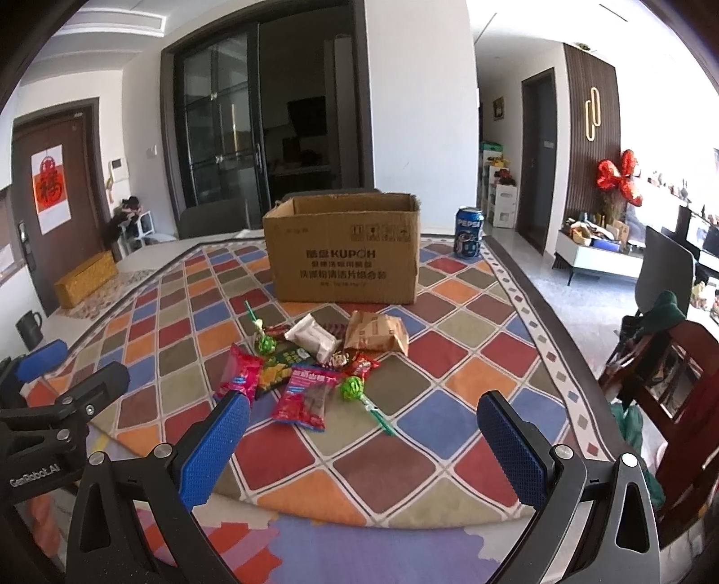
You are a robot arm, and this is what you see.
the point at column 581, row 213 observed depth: 183.3 centimeters
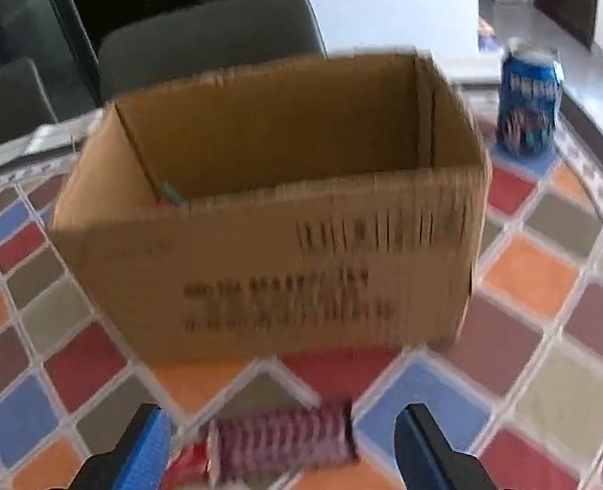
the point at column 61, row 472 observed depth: 26.7 centimeters
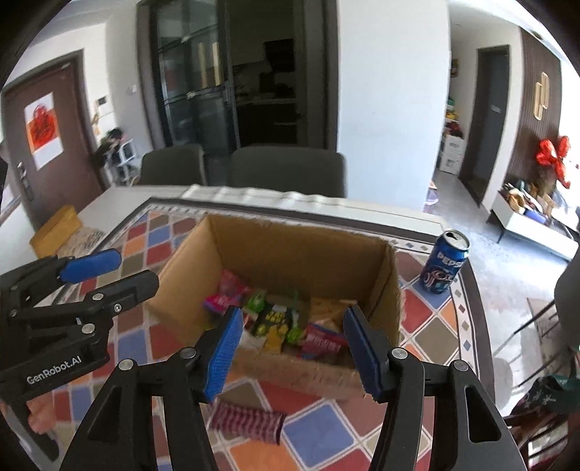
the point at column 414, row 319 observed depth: 30.8 centimeters
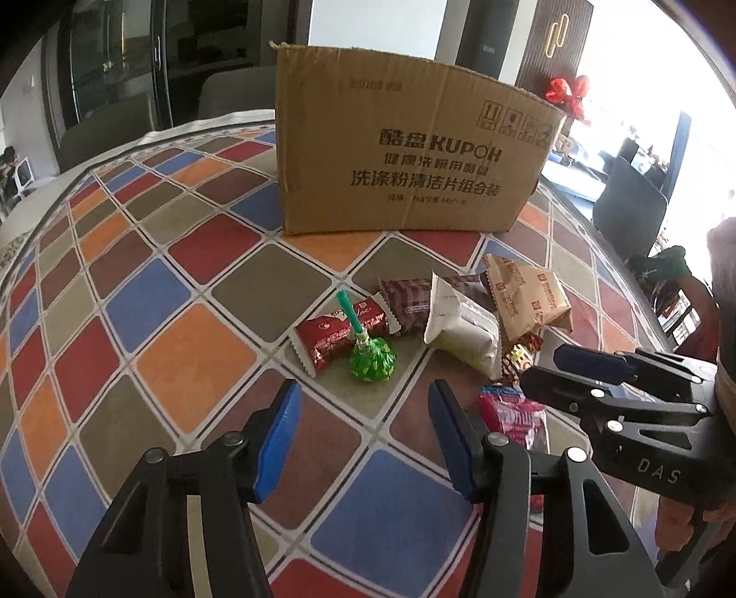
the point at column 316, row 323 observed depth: 15.9 centimeters
